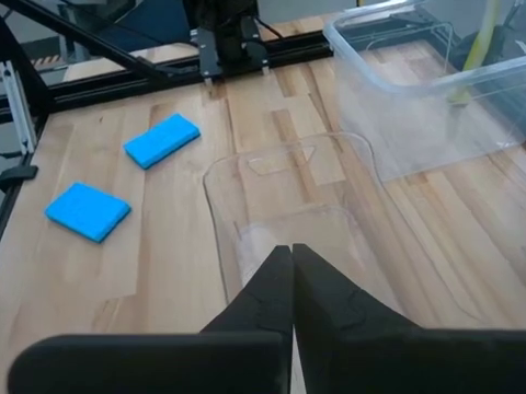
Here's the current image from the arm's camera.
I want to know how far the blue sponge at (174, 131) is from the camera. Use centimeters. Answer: 55.0 centimeters.
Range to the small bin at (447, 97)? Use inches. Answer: 14.2 inches.
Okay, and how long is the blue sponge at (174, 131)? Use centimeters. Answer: 10.5 centimeters.
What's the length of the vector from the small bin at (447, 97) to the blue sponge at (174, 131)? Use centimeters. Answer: 37.5 centimeters.
